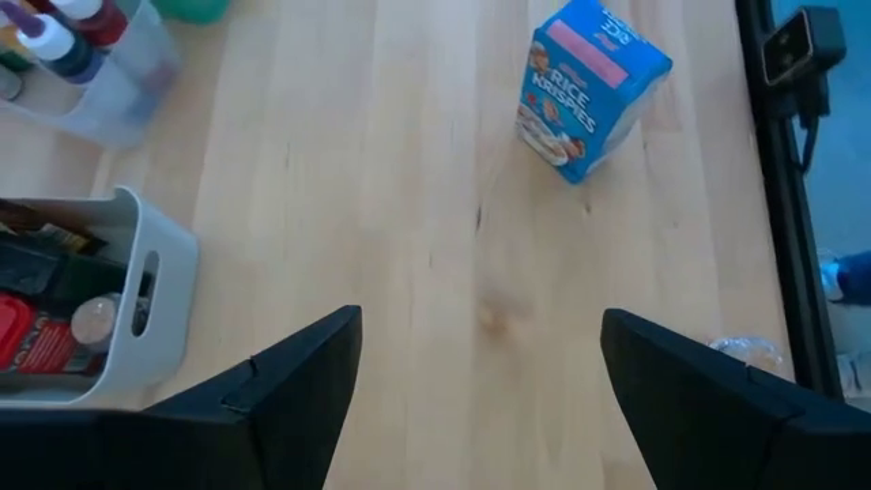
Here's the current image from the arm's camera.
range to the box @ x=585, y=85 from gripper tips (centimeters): 20.7
